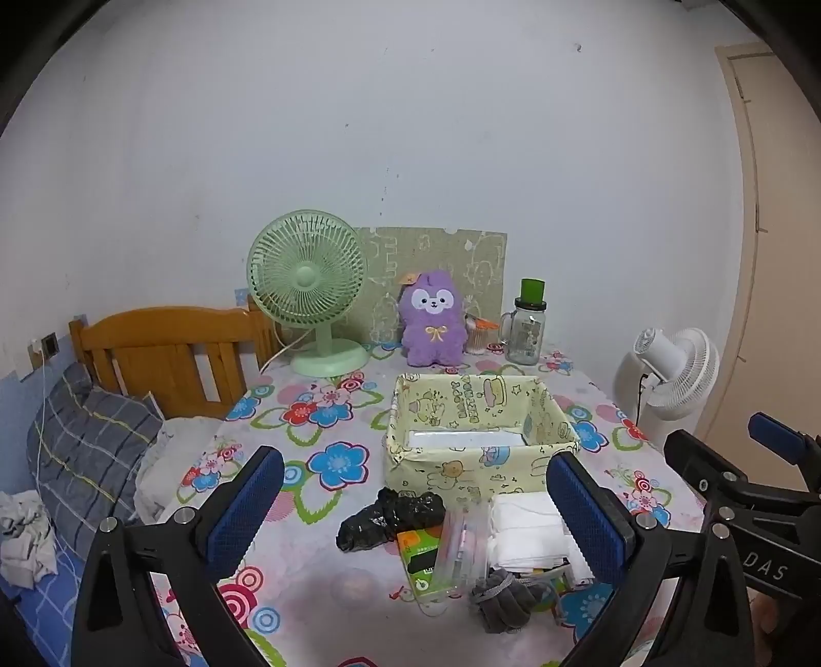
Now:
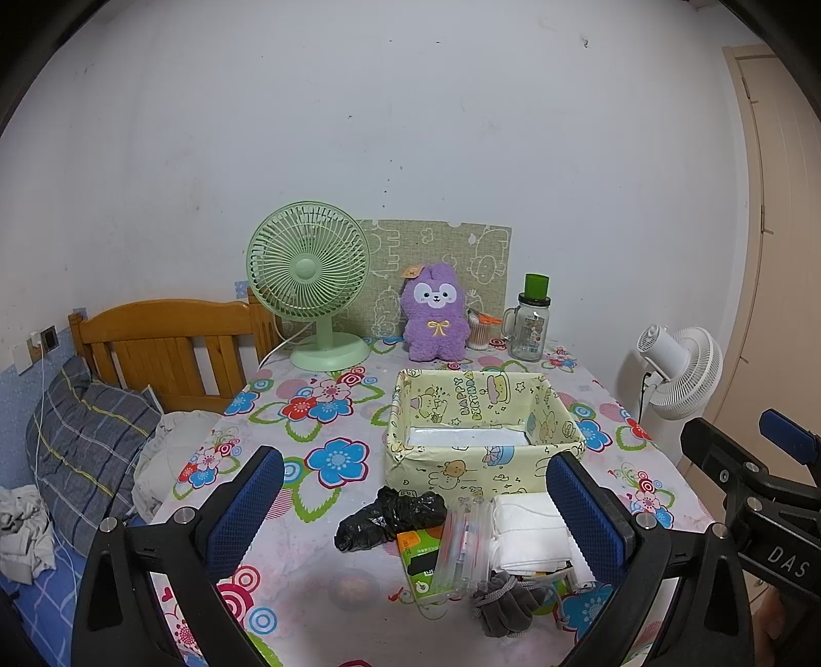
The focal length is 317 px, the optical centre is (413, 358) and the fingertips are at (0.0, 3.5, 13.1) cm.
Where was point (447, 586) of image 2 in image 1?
[446, 583]
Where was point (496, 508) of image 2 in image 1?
[493, 507]
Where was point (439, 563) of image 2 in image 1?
[438, 561]
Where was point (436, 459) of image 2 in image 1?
[434, 460]
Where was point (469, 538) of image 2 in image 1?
[467, 537]
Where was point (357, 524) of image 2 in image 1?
[358, 524]
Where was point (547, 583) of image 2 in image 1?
[545, 580]
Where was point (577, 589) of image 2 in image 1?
[575, 586]
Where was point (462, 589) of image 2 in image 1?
[461, 586]
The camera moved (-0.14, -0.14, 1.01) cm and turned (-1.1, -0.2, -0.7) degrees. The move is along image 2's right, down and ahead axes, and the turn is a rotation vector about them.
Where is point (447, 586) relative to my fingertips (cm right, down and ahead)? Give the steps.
In image 1: (446, 583)
Lens distortion: too large to triangulate
Estimated depth ~ 20.1 cm
Right of the camera ~ 2.6 cm
Down from the camera ~ 17.9 cm
Offset = (right, down, depth) - fingertips = (2.6, 17.9, 20.1) - (0.0, 3.5, 13.1) = (2.6, 14.4, 7.0) cm
Would the fingertips close on that exact spot? no
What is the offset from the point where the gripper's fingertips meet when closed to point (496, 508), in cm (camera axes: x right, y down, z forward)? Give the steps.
In image 1: (493, 507)
Lens distortion: too large to triangulate
Estimated depth ~ 27.4 cm
Right of the camera ~ 8.0 cm
Down from the camera ~ 14.5 cm
Offset = (right, down, depth) - fingertips = (8.0, 14.5, 27.4) - (0.0, 3.5, 13.1) = (8.0, 11.0, 14.3) cm
Would the fingertips close on that exact spot? no
